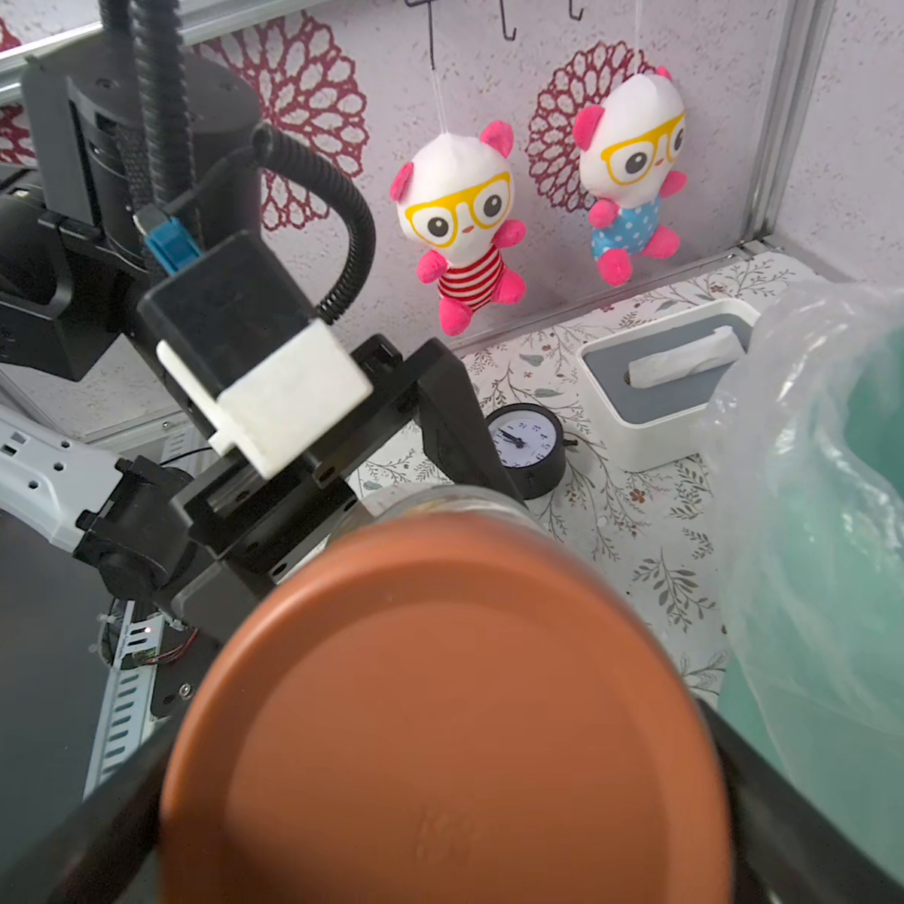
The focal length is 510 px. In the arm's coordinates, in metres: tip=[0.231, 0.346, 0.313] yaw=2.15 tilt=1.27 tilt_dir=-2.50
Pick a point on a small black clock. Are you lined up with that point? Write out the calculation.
Small black clock: pixel (527, 450)
Where the gripper would land if lowered vertically: (448, 730)
Error right in the image ≈ 0.027 m
Error up in the image ≈ 0.312 m
Image right, in the arm's axes = (cos(yaw), sin(yaw)) = (cos(2.15), sin(2.15)) = (-0.547, 0.837)
Image up, in the arm's axes = (-sin(yaw), cos(yaw)) = (-0.837, -0.547)
Move = error right × image right + error up × image up = 0.027 × (-0.547, 0.837) + 0.312 × (-0.837, -0.547) = (-0.276, -0.148) m
Target = tip + move = (0.231, 0.346) + (-0.276, -0.148) = (-0.045, 0.198) m
Distance to move = √((-0.276)² + (-0.148)²) = 0.313 m
Lined up (within 0.02 m)? 0.313 ≥ 0.02, so no
